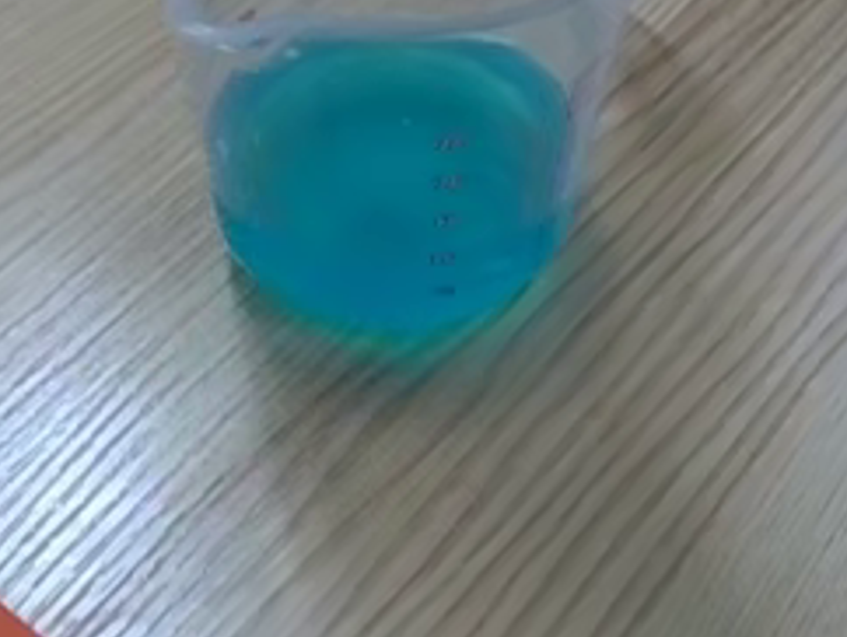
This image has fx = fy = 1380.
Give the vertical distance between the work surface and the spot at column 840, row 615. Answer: 0.0 centimeters.
